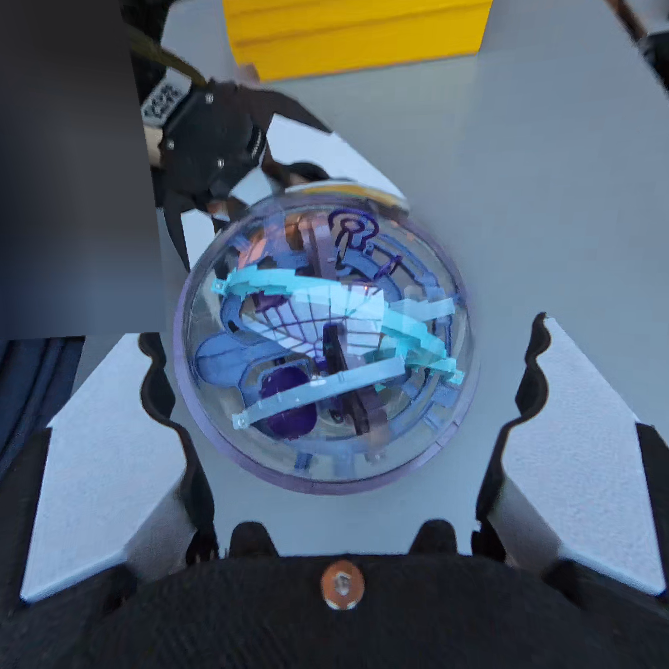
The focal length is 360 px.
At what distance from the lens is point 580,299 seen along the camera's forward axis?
281 millimetres

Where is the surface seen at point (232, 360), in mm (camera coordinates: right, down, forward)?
(-45, 11, 166)

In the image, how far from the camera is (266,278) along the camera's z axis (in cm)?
15.0

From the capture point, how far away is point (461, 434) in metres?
0.26

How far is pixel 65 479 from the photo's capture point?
0.233ft

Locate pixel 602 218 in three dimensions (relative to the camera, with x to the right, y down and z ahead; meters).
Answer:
(0.233, -0.101, 0.305)

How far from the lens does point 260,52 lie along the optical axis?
1.375ft

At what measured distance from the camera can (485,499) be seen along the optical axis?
0.246 ft

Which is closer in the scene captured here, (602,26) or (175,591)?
(175,591)

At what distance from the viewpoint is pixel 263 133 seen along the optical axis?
0.23 m

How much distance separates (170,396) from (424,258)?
109mm

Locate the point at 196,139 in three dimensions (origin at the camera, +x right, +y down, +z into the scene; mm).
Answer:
(-88, -127, 239)

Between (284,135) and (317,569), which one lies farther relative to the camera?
(284,135)

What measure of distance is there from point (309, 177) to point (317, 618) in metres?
0.24

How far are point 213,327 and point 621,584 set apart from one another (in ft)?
0.52

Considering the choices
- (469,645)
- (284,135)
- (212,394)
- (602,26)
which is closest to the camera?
(469,645)

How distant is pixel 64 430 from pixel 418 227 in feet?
0.46

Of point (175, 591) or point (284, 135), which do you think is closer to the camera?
point (175, 591)

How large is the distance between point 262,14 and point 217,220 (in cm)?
29.2

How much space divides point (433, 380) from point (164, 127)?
0.777 ft

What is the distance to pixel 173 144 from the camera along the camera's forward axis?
24.5 centimetres

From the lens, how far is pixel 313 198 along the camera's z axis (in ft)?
0.55

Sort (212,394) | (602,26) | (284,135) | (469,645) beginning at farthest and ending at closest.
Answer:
1. (602,26)
2. (284,135)
3. (212,394)
4. (469,645)
